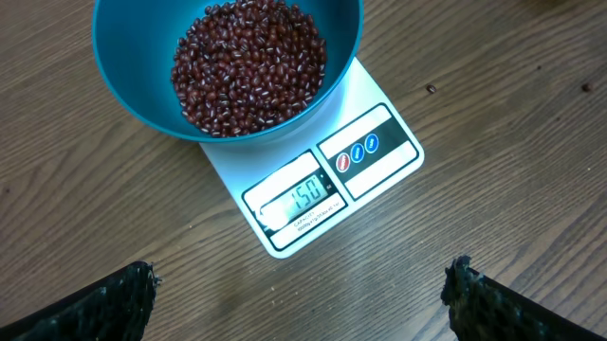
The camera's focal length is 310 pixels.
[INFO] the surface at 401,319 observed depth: 10 in
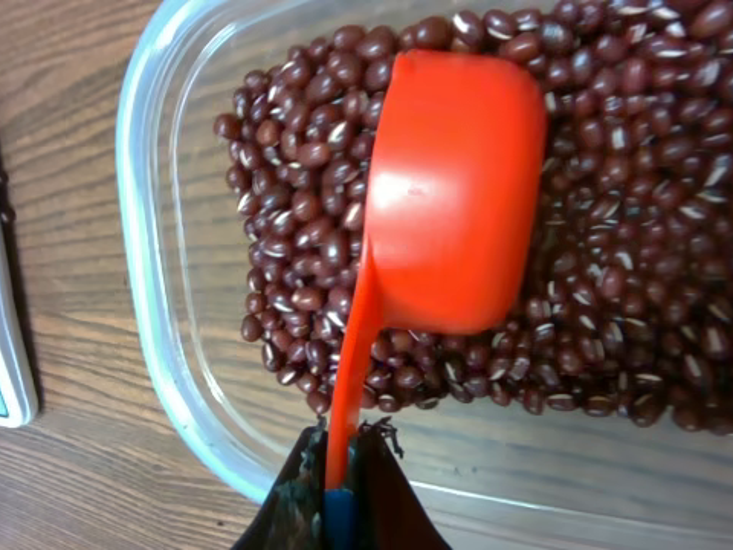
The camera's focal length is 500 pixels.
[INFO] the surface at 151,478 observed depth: 9 in
